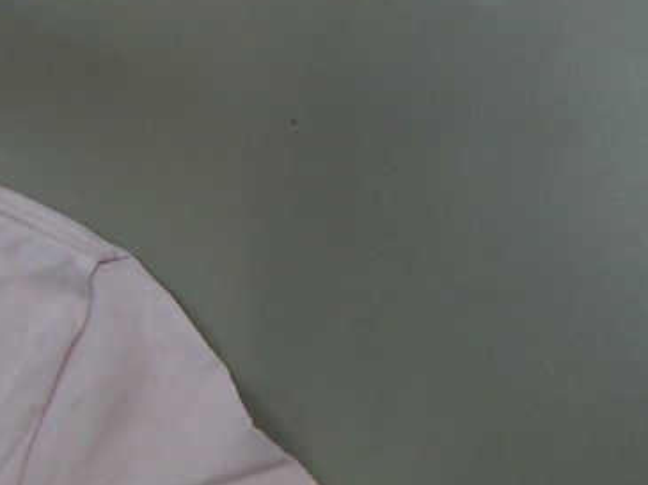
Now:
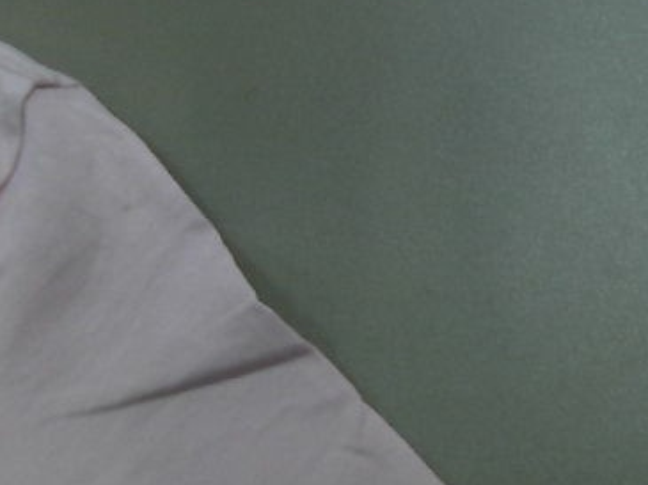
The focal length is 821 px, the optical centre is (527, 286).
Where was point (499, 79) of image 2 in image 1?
[432, 248]
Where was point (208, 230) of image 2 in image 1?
[221, 368]
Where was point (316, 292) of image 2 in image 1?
[296, 416]
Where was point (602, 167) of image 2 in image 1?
[504, 319]
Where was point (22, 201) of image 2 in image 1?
[92, 348]
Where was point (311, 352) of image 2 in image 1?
[292, 462]
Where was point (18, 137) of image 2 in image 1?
[88, 301]
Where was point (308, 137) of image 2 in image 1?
[292, 296]
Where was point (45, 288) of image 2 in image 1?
[109, 413]
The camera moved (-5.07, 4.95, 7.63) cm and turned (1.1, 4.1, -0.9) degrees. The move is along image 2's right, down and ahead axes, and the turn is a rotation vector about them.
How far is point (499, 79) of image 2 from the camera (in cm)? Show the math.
Match in image 1: (432, 248)
Lens distortion: small
Corrected for the turn = (432, 248) rotated by (-1.1, -4.1, 0.9) degrees = (372, 261)
Disparity in y = 261 - 79 = 182 px
Pixels from centre = 261 - 286 = -25 px
Depth = (focal length * move down - pixels from centre * move ahead) / disparity = (821 * 4.95 - (-25) * 7.63) / 182 = (4063.95 - (-190.75)) / 182 = 4254.7 / 182 = 23.4 cm
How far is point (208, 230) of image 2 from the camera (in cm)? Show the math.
Match in image 1: (221, 368)
Lens distortion: small
Corrected for the turn = (221, 368) rotated by (-1.1, -4.1, 0.9) degrees = (150, 381)
Disparity in y = 381 - 230 = 151 px
Pixels from centre = 381 - 286 = 95 px
Depth = (focal length * move down - pixels from centre * move ahead) / disparity = (821 * 4.95 - 95 * 7.63) / 151 = (4063.95 - 724.85) / 151 = 3339.1 / 151 = 22.1 cm
